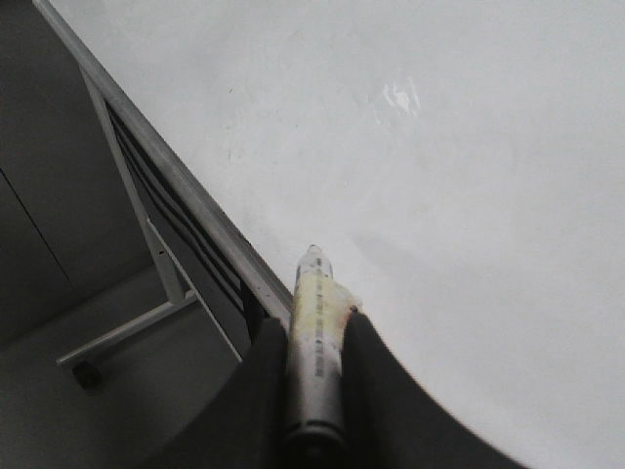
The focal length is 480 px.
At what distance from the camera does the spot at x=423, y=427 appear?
6.9 cm
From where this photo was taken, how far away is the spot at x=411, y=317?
23.3 cm
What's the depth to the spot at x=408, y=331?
23.4 cm
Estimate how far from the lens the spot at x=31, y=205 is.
101.8 cm
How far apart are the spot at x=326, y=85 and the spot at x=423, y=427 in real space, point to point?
23.6 cm
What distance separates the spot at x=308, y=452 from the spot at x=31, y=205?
110.7 cm
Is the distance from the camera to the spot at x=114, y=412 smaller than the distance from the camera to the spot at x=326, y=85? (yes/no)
No
